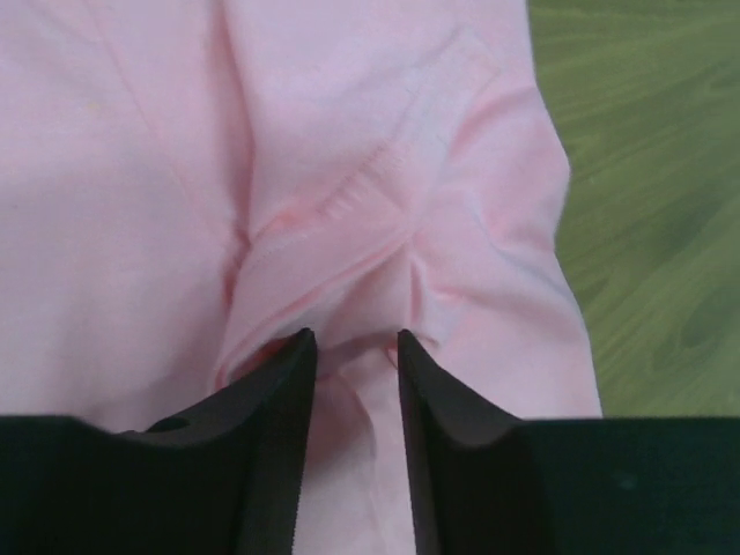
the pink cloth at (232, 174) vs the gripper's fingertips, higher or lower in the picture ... higher
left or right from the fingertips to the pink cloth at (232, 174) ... left
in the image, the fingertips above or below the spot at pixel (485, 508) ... above
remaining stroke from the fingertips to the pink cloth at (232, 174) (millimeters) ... 31
